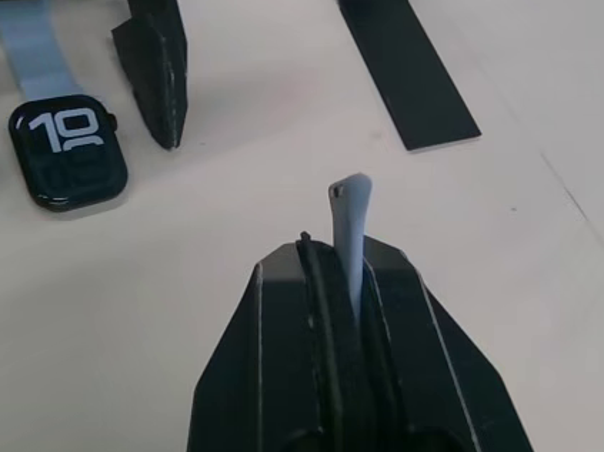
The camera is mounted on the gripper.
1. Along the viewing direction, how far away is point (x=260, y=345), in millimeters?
66 millimeters
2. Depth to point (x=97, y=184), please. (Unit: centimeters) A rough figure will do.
20 centimeters
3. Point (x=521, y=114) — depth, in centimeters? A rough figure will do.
35 centimeters
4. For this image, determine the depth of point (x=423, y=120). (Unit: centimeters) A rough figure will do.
30 centimeters
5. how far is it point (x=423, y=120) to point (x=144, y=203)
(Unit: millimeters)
160 millimeters
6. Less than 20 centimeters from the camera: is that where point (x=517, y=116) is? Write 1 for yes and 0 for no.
0
